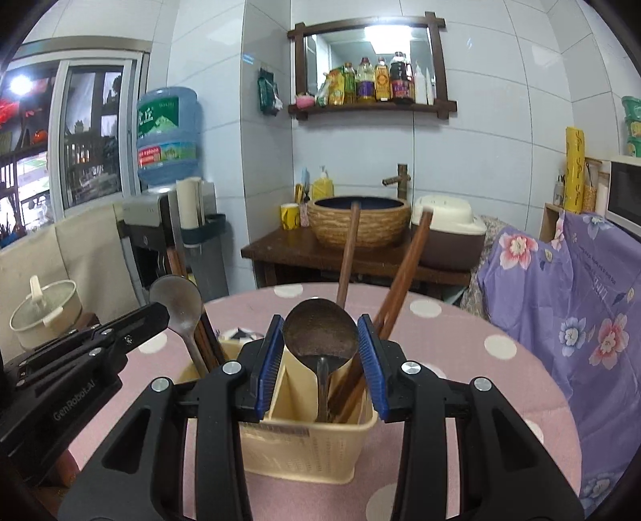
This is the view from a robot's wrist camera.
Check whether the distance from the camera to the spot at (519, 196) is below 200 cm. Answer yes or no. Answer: Yes
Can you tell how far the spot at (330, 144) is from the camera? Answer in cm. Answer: 108.8
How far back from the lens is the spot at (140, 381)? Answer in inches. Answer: 11.5
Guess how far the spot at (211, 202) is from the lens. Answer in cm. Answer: 92.4
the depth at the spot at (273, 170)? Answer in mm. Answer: 1033
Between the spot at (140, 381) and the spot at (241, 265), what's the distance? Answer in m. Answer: 0.743
